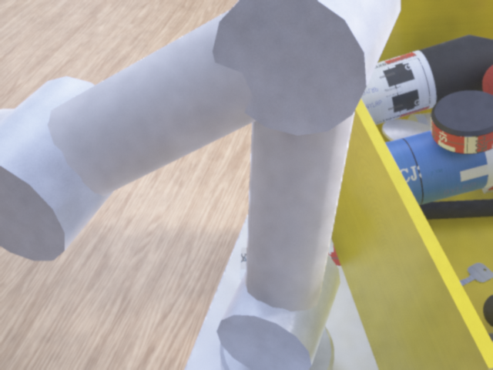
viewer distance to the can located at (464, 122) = 677 millimetres.
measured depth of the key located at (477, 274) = 748 millimetres.
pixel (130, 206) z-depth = 1859 millimetres.
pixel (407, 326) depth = 557 millimetres.
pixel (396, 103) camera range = 848 millimetres.
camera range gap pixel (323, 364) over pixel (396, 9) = 231 millimetres.
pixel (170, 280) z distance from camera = 1646 millimetres.
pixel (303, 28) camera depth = 323 millimetres.
